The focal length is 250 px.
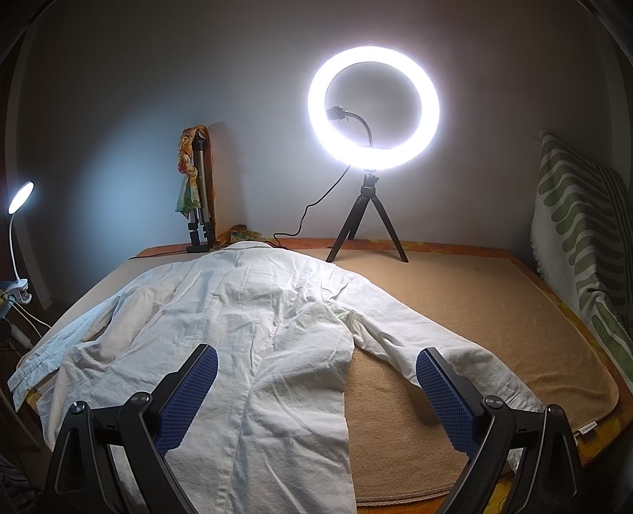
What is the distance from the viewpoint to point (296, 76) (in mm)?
503

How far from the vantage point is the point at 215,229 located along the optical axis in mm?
649

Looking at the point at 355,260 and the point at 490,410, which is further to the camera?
the point at 355,260

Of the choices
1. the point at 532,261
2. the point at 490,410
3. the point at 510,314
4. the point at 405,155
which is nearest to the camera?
the point at 490,410

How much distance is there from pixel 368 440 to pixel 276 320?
21.0 cm

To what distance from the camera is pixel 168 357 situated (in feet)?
0.934

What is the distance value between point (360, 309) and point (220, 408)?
0.249 meters

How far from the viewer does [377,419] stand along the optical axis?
21.6 centimetres

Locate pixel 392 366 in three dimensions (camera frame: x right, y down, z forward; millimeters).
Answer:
(93, 132, 280)

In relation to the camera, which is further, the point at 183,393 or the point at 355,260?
the point at 355,260

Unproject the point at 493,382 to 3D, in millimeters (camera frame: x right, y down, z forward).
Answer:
(207, 142, 218)

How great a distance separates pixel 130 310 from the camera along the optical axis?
1.133 ft

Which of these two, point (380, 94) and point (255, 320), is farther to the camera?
point (380, 94)

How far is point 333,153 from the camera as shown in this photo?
0.501 metres

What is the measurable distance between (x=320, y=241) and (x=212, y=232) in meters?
0.287

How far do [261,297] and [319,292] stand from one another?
0.093 m

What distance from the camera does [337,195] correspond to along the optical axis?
2.074 feet

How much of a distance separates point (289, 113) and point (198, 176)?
0.907 ft

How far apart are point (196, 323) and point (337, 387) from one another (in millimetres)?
231

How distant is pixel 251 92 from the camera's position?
0.529 metres

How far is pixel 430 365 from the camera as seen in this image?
93 mm

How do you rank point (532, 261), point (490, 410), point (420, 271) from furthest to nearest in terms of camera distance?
point (532, 261)
point (420, 271)
point (490, 410)

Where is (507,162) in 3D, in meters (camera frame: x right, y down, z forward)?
(0.524, -0.270, 0.523)
